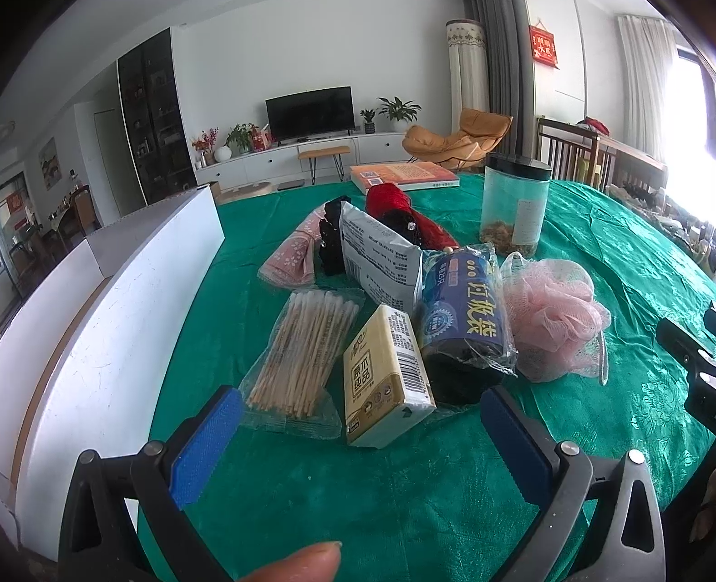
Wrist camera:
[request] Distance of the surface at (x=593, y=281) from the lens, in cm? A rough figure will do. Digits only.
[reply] 27
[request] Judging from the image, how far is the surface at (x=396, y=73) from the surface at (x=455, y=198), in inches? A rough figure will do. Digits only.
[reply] 105
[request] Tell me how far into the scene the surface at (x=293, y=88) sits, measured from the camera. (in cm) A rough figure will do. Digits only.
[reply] 225
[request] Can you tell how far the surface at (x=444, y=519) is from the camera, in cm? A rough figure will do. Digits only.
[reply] 12
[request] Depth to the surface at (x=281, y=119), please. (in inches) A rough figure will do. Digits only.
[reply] 95
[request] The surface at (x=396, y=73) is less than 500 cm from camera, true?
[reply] Yep.
